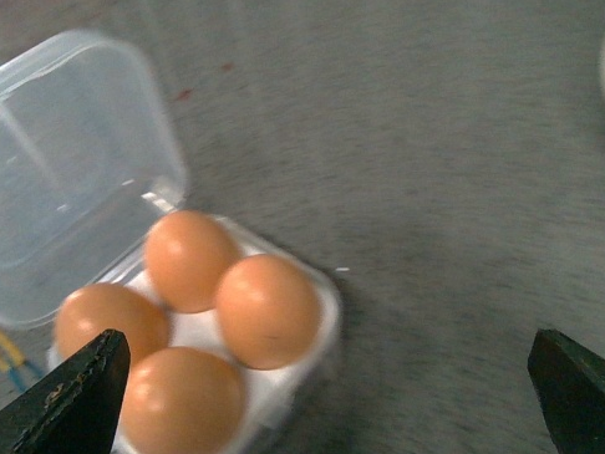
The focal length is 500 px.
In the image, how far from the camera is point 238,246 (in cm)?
21.4

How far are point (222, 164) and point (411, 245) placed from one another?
138 millimetres

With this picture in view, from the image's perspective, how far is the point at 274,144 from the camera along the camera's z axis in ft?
1.059

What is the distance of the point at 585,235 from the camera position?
23.0 cm

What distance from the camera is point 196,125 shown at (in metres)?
0.358

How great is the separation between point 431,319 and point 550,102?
0.544 ft

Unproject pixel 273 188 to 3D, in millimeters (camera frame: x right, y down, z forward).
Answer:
(-18, -23, 294)

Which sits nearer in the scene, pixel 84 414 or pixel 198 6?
pixel 84 414

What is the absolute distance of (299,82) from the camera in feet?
1.206

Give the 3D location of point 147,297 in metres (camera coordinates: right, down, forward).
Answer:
(-0.063, 0.029, 0.199)

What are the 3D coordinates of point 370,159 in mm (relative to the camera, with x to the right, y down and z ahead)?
(40, -39, 294)

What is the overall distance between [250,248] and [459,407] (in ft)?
0.346

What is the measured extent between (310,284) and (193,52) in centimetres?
32.1

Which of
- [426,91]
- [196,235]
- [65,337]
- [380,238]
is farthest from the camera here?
[426,91]

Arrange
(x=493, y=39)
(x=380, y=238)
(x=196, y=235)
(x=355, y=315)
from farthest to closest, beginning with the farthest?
(x=493, y=39)
(x=380, y=238)
(x=355, y=315)
(x=196, y=235)

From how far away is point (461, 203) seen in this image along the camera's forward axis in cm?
25.7

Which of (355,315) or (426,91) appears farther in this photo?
(426,91)

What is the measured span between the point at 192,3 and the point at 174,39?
0.078 metres

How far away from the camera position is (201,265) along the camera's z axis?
0.638 feet

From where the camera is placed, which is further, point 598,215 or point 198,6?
point 198,6

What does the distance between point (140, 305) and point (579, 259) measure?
0.617 ft

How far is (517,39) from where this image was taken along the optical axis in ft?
1.149

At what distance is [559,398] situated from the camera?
92 mm
